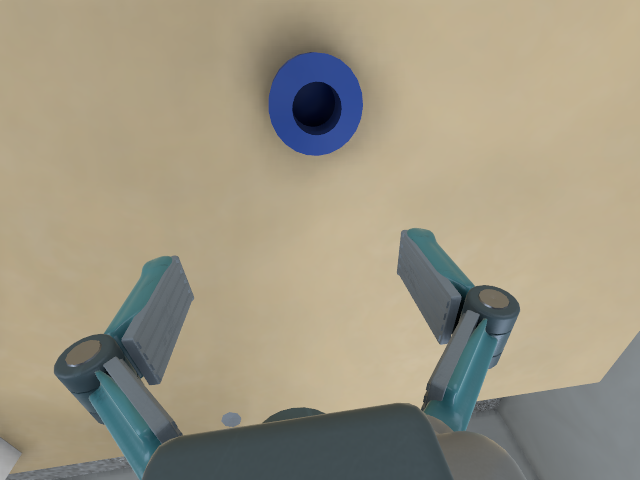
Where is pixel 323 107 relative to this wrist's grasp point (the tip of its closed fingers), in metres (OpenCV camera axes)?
(0.014, -0.119, 0.106)

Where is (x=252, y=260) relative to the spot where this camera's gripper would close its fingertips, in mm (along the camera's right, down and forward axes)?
(-62, 12, 184)

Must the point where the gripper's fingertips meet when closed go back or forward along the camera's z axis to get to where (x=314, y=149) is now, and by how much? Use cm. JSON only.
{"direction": "forward", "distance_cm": 9.7}

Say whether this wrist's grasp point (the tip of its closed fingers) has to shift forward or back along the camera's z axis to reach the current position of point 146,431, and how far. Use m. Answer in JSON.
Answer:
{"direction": "back", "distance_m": 0.069}

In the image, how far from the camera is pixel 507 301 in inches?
3.57

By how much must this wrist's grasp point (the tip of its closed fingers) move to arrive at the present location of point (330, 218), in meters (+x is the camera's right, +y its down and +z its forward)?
(0.022, -0.033, 0.168)

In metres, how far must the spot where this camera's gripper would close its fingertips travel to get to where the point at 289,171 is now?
0.16

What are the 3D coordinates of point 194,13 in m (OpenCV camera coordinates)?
(-0.087, -0.156, 0.204)

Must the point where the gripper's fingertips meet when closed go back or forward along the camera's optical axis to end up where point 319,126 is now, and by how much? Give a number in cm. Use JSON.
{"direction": "forward", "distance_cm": 11.1}

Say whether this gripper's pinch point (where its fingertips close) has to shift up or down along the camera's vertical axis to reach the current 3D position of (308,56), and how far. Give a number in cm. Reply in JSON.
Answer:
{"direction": "up", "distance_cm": 13.4}

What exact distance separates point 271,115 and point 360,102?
0.07 m

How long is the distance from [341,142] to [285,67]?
0.07m

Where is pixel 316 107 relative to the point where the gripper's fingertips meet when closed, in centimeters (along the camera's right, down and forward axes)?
(0.9, -11.8, 10.5)

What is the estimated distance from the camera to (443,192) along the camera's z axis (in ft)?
0.99

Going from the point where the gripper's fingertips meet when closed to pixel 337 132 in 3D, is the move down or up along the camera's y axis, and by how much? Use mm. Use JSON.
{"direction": "up", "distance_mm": 92}

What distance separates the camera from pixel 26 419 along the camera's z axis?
42.0cm

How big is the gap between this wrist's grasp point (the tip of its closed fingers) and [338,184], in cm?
16.4

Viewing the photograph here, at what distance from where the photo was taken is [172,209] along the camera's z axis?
27.8cm

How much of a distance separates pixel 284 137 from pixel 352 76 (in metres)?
0.06

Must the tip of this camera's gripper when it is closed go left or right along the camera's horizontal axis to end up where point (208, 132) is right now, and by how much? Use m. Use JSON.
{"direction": "left", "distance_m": 0.081}
